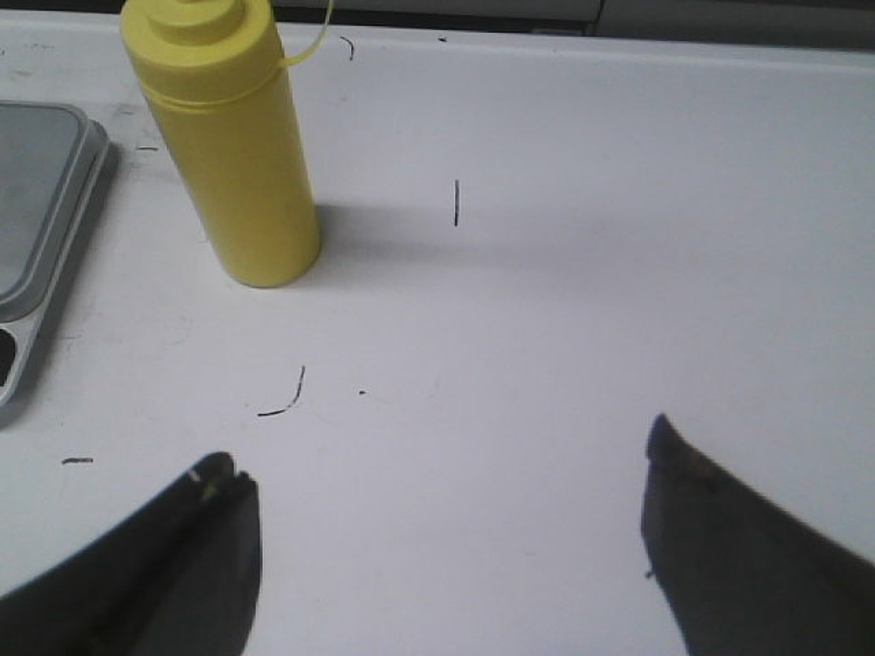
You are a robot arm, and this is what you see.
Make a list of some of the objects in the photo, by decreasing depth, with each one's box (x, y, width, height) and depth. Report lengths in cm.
gray kitchen scale: [0, 101, 109, 305]; 39.6 cm
yellow mustard bottle: [120, 0, 200, 287]; 26.7 cm

